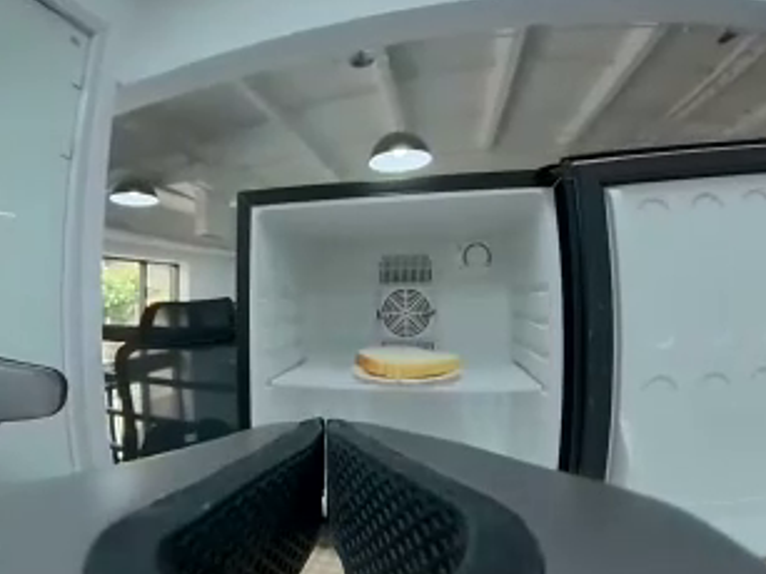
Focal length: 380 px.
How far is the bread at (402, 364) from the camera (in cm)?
51.8
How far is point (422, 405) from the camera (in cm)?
60.0
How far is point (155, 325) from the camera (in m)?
1.236
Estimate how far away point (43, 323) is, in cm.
124.8
